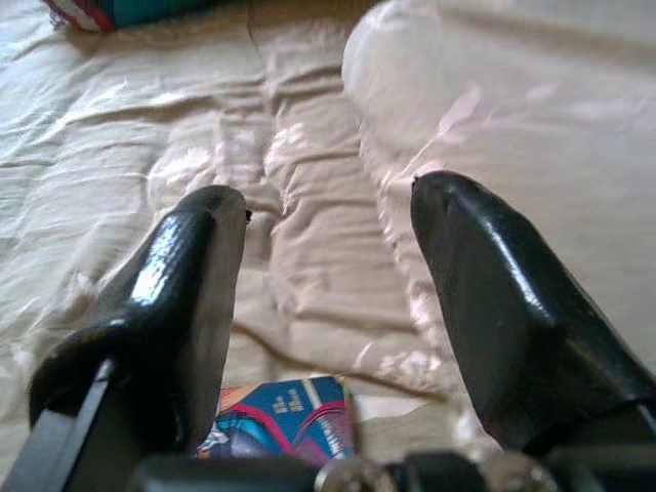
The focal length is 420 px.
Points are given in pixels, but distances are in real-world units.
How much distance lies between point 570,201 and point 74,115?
628 mm

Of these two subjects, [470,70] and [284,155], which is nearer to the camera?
[470,70]

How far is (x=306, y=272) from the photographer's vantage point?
0.36m

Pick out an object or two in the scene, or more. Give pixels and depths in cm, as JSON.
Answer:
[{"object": "beige pillow", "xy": [513, 123], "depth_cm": 29.9}]

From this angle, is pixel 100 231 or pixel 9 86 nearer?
pixel 100 231

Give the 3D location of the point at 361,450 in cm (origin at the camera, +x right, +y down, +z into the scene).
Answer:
(2.4, 13.4, 26.2)

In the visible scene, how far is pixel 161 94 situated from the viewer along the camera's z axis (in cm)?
59.0

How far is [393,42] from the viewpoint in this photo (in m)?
0.42

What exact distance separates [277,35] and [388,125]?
1.326 ft

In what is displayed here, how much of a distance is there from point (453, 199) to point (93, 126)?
1.995 ft

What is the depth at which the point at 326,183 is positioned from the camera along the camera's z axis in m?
0.44

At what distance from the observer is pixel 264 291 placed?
1.165 ft

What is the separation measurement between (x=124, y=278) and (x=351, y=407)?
0.811ft

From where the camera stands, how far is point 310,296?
1.131 ft

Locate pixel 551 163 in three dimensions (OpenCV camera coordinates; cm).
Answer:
(14.9, -5.2, 26.5)

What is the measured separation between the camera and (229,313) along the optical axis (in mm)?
82

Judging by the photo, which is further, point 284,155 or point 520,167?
point 284,155

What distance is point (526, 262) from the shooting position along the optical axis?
0.06 metres
